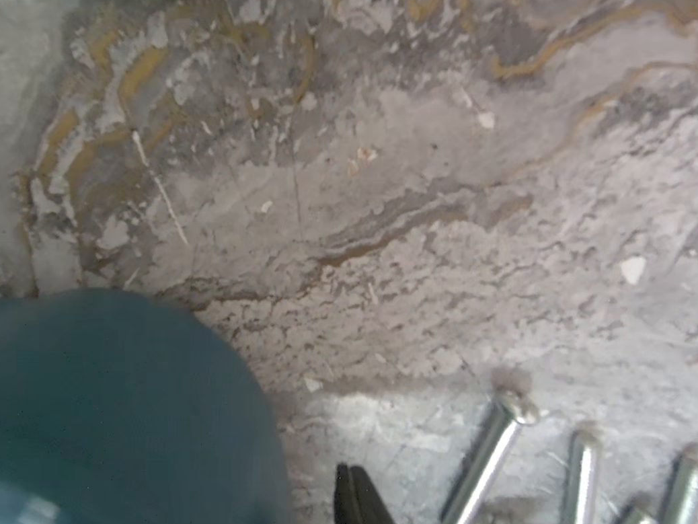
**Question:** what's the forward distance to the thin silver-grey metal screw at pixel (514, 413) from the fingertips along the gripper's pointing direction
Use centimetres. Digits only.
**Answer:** 1.8

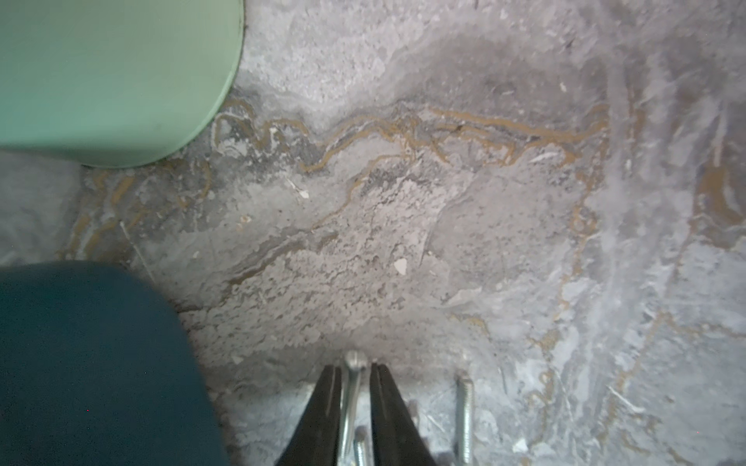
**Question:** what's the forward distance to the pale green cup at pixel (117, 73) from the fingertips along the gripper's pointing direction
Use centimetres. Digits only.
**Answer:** 1.4

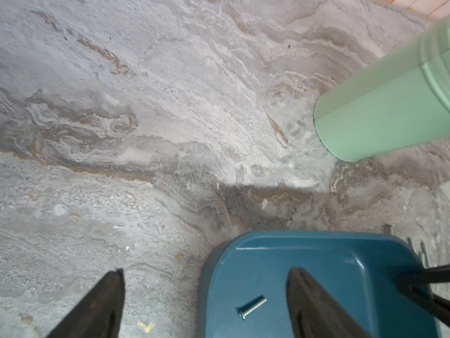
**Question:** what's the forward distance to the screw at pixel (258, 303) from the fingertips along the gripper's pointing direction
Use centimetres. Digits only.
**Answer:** 8.1

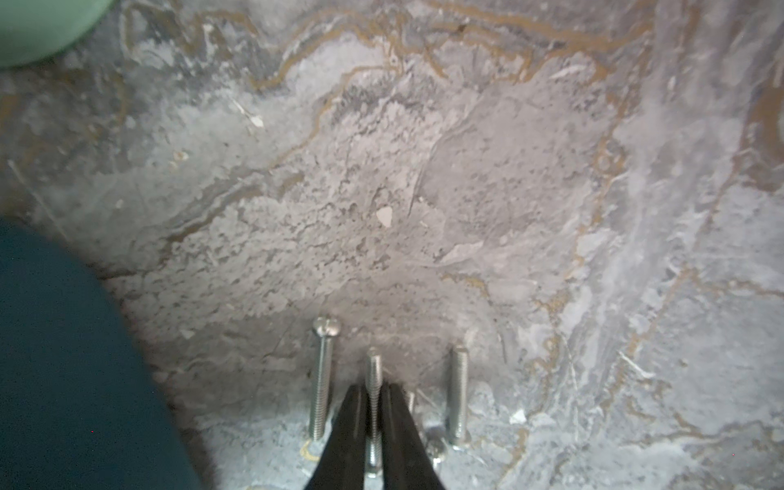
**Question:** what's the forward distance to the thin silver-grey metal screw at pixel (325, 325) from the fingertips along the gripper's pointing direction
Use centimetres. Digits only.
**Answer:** 0.8

